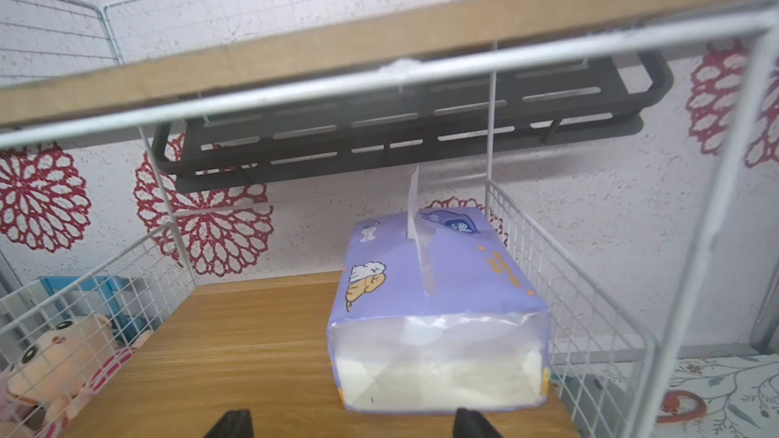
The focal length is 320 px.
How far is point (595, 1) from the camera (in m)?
0.070
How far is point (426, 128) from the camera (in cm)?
32.9
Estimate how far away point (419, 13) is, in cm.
7.3
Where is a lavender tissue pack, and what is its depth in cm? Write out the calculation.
Location: (437, 329)
Endpoints: (332, 311), (548, 308)
Apparent span = √((548 − 332)² + (311 − 308)²) = 216 px
Physical span ≈ 9.7 cm
Depth = focal length × physical span / apparent span = 320 × 9.7 / 216 = 14.4 cm
